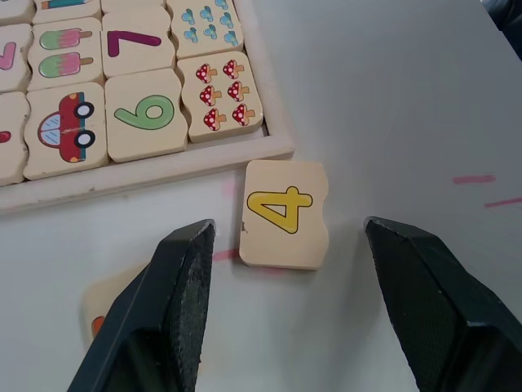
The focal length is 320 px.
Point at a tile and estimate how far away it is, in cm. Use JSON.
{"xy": [64, 134], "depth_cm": 11.1}
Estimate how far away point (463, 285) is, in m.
0.060
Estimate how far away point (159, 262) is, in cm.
6.7
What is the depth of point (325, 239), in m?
0.102
